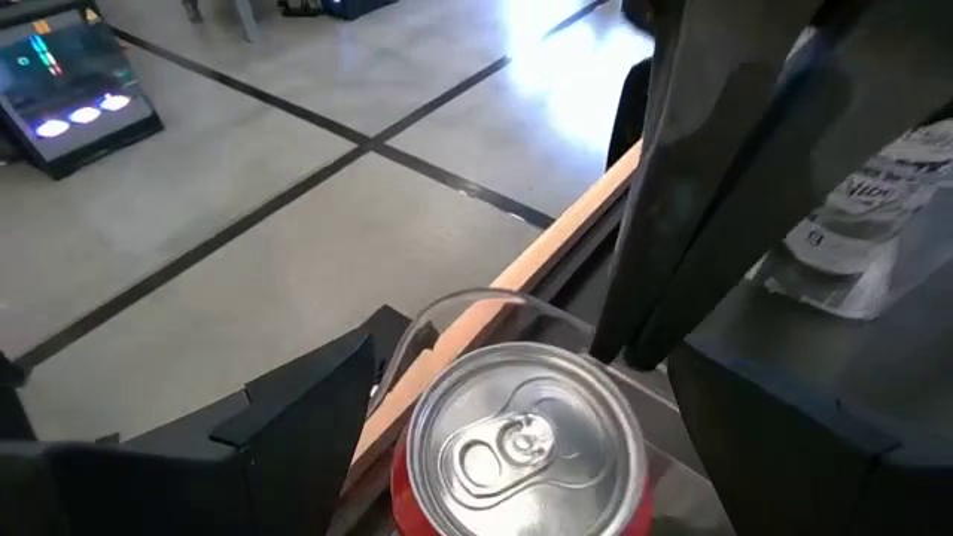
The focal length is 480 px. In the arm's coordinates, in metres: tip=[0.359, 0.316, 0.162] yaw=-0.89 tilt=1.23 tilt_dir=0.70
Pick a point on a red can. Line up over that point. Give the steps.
Red can: at (521, 448)
Where the gripper would land: (526, 395)
Gap right in the picture ≈ -0.002 m
Gap up in the picture ≈ -0.014 m
Picture right, in the arm's axes = (cos(yaw), sin(yaw)) = (cos(-0.89), sin(-0.89)) = (0.629, -0.777)
Picture up, in the arm's axes = (-sin(yaw), cos(yaw)) = (0.777, 0.629)
Move = gap right × picture right + gap up × picture up = -0.002 × (0.629, -0.777) + (-0.014) × (0.777, 0.629) = (-0.012, -0.007) m
Goal = tip + move = (0.359, 0.316) + (-0.012, -0.007) = (0.347, 0.309) m
Distance to move = √((-0.012)² + (-0.007)²) = 0.014 m
Lined up before the move (within 0.02 m)? 0.014 < 0.02, so yes
